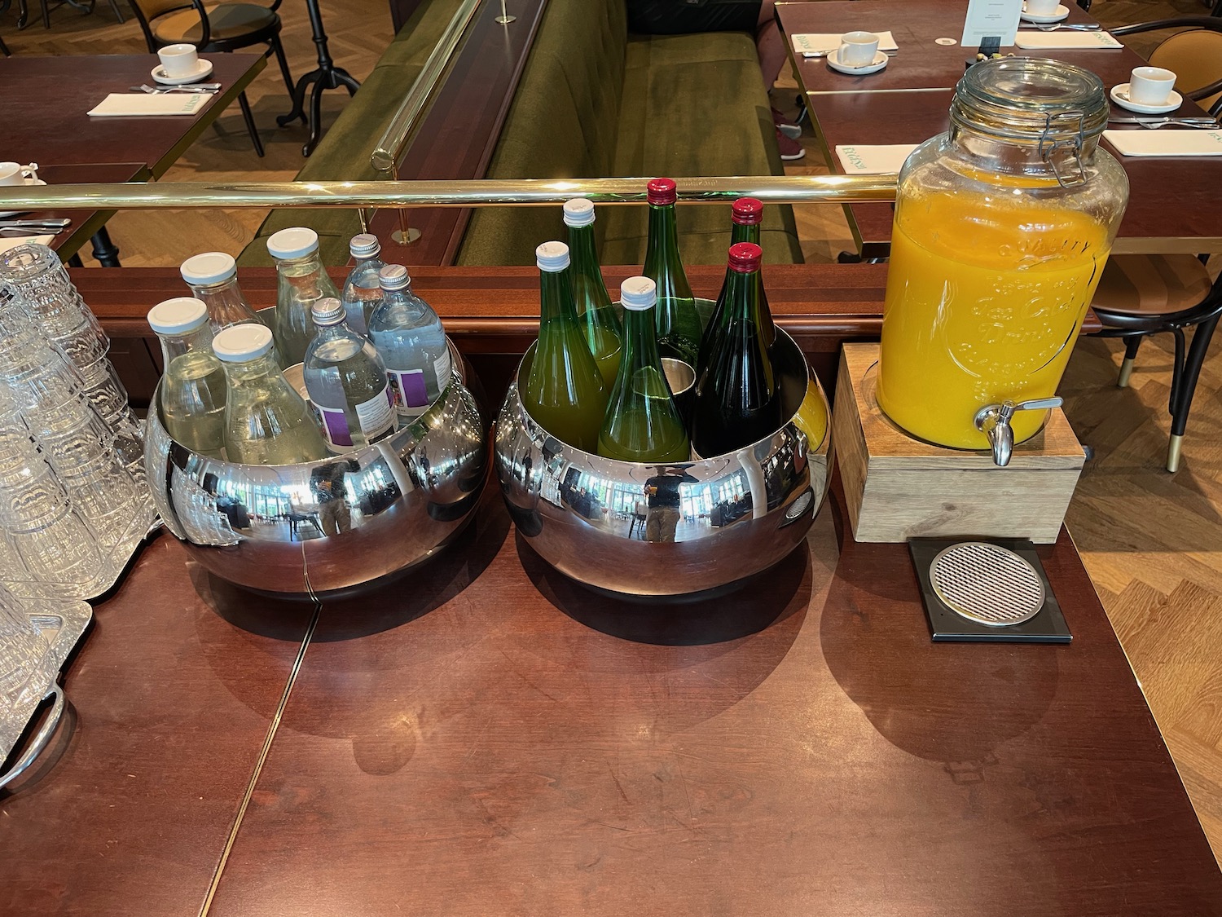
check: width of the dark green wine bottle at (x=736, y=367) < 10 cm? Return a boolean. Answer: true
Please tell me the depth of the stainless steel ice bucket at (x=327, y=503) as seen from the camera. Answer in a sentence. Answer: The stainless steel ice bucket at (x=327, y=503) sits about 96.7 cm away.
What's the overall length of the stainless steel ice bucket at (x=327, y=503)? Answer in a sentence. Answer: It's 27.4 cm long.
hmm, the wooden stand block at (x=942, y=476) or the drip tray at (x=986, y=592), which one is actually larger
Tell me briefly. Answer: The wooden stand block, I'd say.
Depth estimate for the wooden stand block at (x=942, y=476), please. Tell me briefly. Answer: Maybe 106.3 cm.
